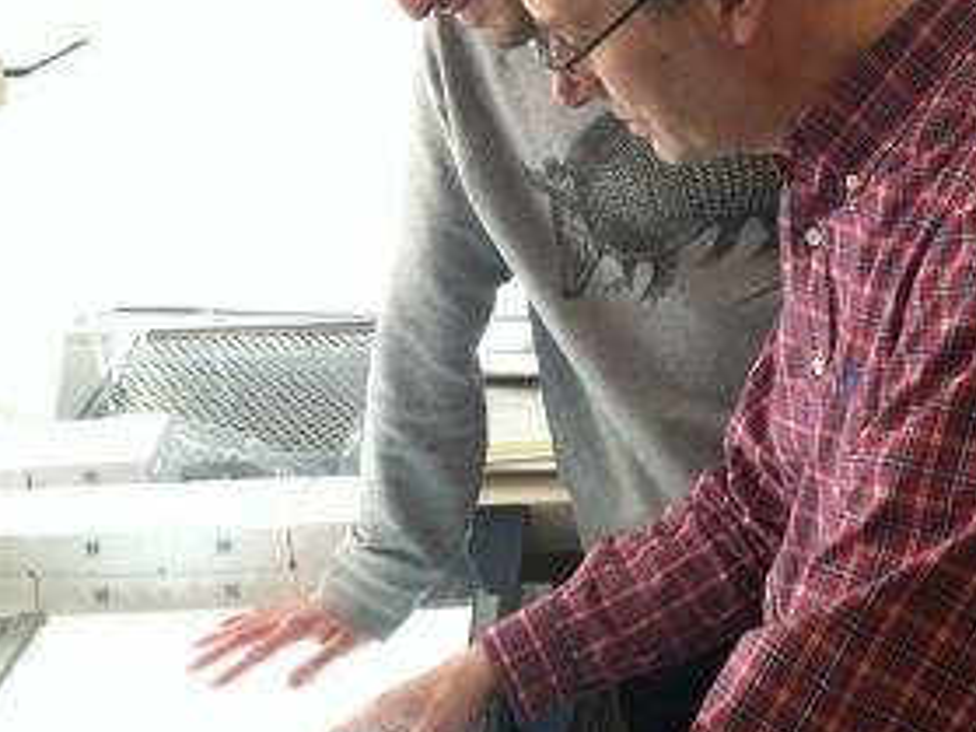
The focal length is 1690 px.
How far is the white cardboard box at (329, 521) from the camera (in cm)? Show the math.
Opposite edges: (344, 476), (301, 565)
Actual size ~ 9.5 cm
Size in pixels = sqrt((344 - 301)**2 + (565 - 476)**2) = 99 px
Depth = focal length * actual size / size in pixels = 1690 * 9.5 / 99 = 162.2 cm
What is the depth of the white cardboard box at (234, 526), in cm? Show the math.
Opposite edges: (162, 526), (288, 526)
Actual size ~ 12.0 cm
Size in pixels = 288 - 162 = 126 px
Depth = focal length * actual size / size in pixels = 1690 * 12.0 / 126 = 161.0 cm
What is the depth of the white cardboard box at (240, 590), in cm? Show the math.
Opposite edges: (166, 593), (298, 587)
Actual size ~ 12.4 cm
Size in pixels = sqrt((298 - 166)**2 + (593 - 587)**2) = 132 px
Depth = focal length * actual size / size in pixels = 1690 * 12.4 / 132 = 158.8 cm
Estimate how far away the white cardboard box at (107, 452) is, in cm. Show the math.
Opposite edges: (30, 453), (169, 447)
Actual size ~ 14.2 cm
Size in pixels = sqrt((169 - 30)**2 + (453 - 447)**2) = 139 px
Depth = focal length * actual size / size in pixels = 1690 * 14.2 / 139 = 172.6 cm
